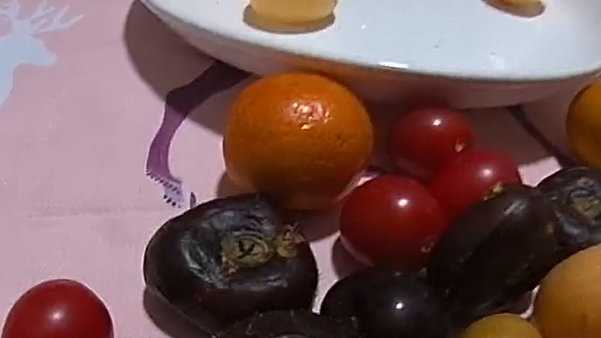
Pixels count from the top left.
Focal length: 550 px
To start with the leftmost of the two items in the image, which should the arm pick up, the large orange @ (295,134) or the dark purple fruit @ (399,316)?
The large orange.
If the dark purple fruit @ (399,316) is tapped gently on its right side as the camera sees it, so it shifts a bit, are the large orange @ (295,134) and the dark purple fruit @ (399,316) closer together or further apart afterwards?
Closer together.
